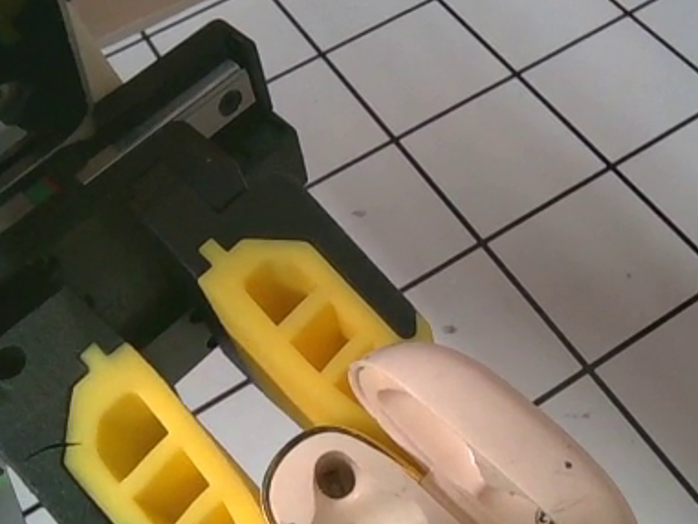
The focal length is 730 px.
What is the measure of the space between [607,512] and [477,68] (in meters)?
0.455

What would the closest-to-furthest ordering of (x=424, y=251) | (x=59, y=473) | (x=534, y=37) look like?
(x=59, y=473) → (x=424, y=251) → (x=534, y=37)

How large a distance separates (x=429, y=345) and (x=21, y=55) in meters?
0.066

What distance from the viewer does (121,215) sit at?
0.130 meters

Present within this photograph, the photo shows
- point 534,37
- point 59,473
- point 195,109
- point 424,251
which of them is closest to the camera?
point 59,473

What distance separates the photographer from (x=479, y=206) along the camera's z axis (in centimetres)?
45.2

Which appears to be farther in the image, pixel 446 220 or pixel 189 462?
pixel 446 220

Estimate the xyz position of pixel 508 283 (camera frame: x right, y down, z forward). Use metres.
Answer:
(0.094, 0.013, 0.421)

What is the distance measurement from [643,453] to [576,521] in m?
0.298

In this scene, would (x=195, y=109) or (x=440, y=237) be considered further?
(x=440, y=237)

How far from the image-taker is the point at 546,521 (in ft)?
0.338

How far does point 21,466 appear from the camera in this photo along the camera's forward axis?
4.42 inches

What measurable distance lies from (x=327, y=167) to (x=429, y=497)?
1.271 ft

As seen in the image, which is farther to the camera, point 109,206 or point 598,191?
point 598,191

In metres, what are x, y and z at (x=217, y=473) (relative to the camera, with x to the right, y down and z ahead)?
(-0.021, 0.034, 0.116)

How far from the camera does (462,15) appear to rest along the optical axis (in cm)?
54.3

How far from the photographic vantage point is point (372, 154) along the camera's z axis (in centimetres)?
48.5

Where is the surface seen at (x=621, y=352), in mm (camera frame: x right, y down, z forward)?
(151, 50, 388)

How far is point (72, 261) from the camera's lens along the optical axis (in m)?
0.128

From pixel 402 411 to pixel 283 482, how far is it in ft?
0.071

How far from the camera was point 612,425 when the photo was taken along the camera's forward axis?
0.368 meters

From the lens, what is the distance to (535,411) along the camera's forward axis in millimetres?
101

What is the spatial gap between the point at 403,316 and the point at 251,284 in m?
0.027
